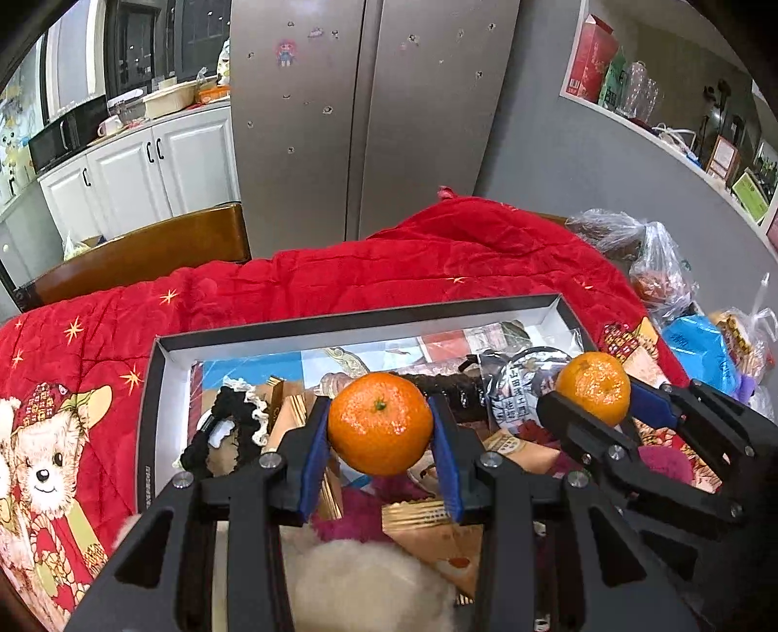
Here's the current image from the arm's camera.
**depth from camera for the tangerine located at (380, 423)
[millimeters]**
92 millimeters

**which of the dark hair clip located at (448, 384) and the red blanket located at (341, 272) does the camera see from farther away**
the red blanket

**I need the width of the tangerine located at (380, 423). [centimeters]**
3.7 centimeters

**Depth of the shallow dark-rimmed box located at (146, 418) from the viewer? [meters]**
0.125 meters

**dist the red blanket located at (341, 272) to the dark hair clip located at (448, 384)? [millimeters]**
148 millimeters

